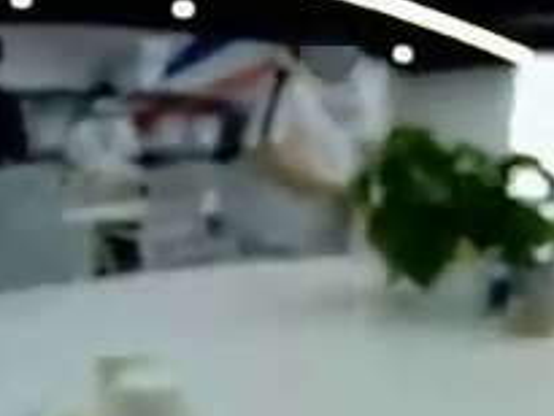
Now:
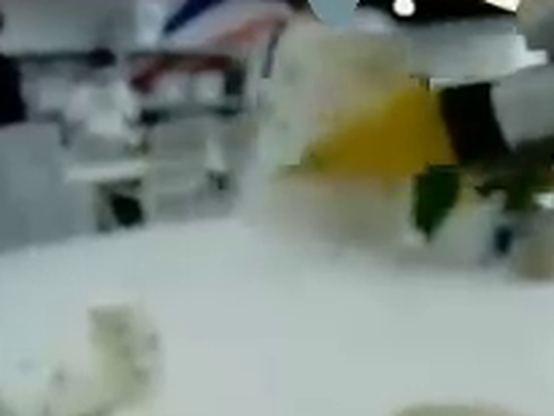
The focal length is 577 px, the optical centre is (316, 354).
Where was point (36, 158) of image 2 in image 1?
[35, 200]
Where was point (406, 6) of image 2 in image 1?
[405, 54]
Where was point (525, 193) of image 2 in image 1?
[521, 247]
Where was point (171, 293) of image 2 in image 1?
[173, 342]
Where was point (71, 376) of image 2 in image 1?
out of view
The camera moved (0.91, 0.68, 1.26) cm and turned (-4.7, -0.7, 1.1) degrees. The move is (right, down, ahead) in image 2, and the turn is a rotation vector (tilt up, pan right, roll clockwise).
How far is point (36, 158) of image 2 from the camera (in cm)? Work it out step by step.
In image 1: (35, 200)
Lens distortion: too large to triangulate
Depth ≈ 105.6 cm
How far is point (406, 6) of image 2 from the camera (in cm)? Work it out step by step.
In image 1: (405, 54)
Lens distortion: too large to triangulate
Depth ≈ 532.7 cm
